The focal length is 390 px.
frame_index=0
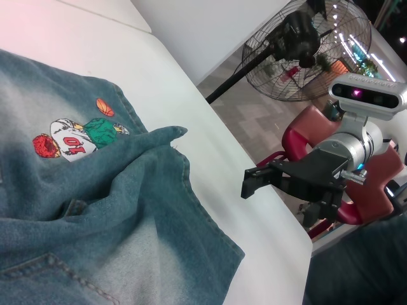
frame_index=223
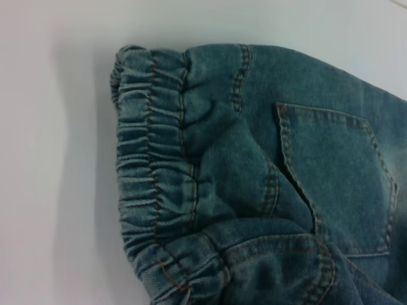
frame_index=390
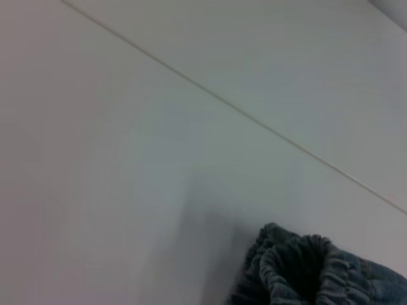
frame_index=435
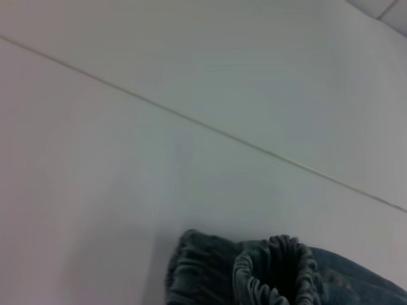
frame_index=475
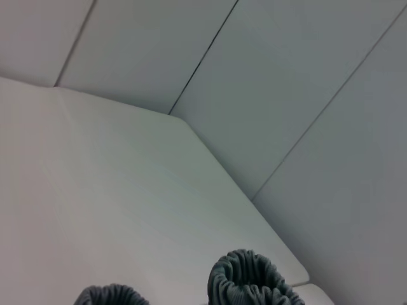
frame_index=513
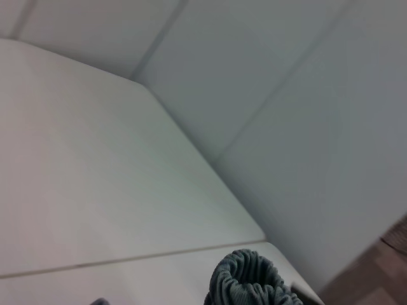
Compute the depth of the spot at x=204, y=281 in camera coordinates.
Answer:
The image puts the spot at x=204, y=281 at a depth of 56.6 cm.
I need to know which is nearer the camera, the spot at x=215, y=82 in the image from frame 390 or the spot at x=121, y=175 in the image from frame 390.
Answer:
Looking at the spot at x=215, y=82 in the image from frame 390 and the spot at x=121, y=175 in the image from frame 390, the camera sits closer to the spot at x=121, y=175 in the image from frame 390.
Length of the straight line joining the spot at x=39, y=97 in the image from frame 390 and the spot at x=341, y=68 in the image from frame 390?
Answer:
The actual distance between the spot at x=39, y=97 in the image from frame 390 and the spot at x=341, y=68 in the image from frame 390 is close to 41.3 cm.
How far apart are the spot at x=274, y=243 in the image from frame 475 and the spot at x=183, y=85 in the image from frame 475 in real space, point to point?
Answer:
The spot at x=274, y=243 in the image from frame 475 and the spot at x=183, y=85 in the image from frame 475 sit about 49.8 cm from each other.
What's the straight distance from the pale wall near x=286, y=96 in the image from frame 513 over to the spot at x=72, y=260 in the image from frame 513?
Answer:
Straight-line distance, the pale wall near x=286, y=96 in the image from frame 513 to the spot at x=72, y=260 in the image from frame 513: 59.1 cm.
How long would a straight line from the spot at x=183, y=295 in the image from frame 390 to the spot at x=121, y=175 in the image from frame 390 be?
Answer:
The distance from the spot at x=183, y=295 in the image from frame 390 to the spot at x=121, y=175 in the image from frame 390 is 8.0 cm.
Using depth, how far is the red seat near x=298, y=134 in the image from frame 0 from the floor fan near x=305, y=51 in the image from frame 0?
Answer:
The Euclidean distance from the red seat near x=298, y=134 in the image from frame 0 to the floor fan near x=305, y=51 in the image from frame 0 measures 36.0 cm.
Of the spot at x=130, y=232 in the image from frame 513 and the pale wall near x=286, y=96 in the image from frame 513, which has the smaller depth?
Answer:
Checking the spot at x=130, y=232 in the image from frame 513 against the pale wall near x=286, y=96 in the image from frame 513, the one with less depth is the spot at x=130, y=232 in the image from frame 513.
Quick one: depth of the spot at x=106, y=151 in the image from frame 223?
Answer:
In camera coordinates, the spot at x=106, y=151 in the image from frame 223 has a depth of 22.0 cm.
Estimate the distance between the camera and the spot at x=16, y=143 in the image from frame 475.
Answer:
The camera is separated from the spot at x=16, y=143 in the image from frame 475 by 64.0 cm.
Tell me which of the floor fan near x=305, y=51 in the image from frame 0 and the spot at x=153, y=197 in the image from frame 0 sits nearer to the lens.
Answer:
Of the spot at x=153, y=197 in the image from frame 0 and the floor fan near x=305, y=51 in the image from frame 0, the one nearer the lens is the spot at x=153, y=197 in the image from frame 0.
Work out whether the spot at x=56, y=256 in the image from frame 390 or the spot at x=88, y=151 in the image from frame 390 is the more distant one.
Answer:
Comparing how far the spot at x=56, y=256 in the image from frame 390 and the spot at x=88, y=151 in the image from frame 390 are from the camera, the farther is the spot at x=88, y=151 in the image from frame 390.
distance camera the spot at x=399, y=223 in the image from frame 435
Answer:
From the lens, the spot at x=399, y=223 in the image from frame 435 is about 41.3 cm away.
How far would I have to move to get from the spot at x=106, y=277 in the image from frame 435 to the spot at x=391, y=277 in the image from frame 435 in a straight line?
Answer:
Between the spot at x=106, y=277 in the image from frame 435 and the spot at x=391, y=277 in the image from frame 435, the distance is 26.4 cm.
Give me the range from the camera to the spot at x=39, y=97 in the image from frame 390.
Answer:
From where the picture was taken, the spot at x=39, y=97 in the image from frame 390 is about 24.2 cm away.
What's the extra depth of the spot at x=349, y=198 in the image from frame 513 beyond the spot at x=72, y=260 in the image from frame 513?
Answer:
The depth gap between the spot at x=72, y=260 in the image from frame 513 and the farther spot at x=349, y=198 in the image from frame 513 is 32.2 cm.
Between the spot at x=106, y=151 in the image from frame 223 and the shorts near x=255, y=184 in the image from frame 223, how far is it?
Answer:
The actual distance between the shorts near x=255, y=184 in the image from frame 223 and the spot at x=106, y=151 in the image from frame 223 is close to 9.2 cm.
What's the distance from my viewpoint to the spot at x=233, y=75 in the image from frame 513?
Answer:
The spot at x=233, y=75 in the image from frame 513 lies at roughly 94.5 cm from the camera.
